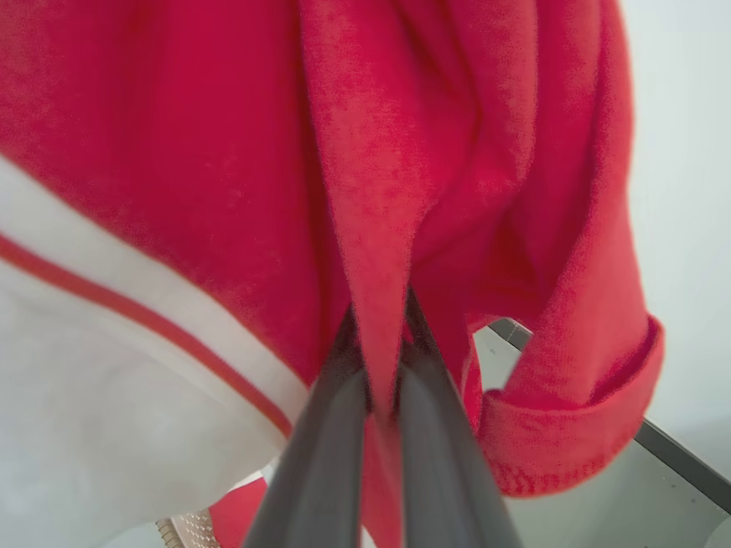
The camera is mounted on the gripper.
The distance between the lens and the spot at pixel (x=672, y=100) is 38.4 centimetres.
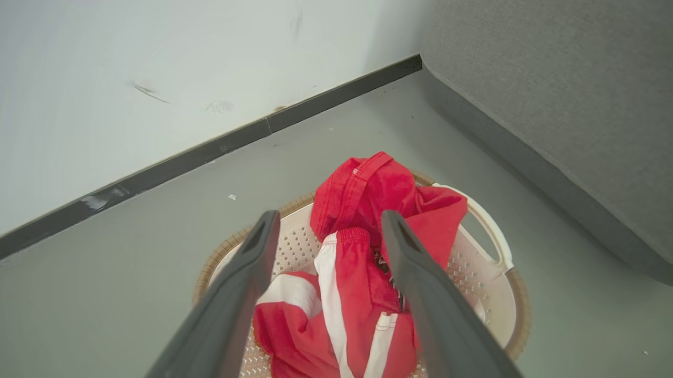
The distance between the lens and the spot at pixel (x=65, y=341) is 35.0 centimetres.
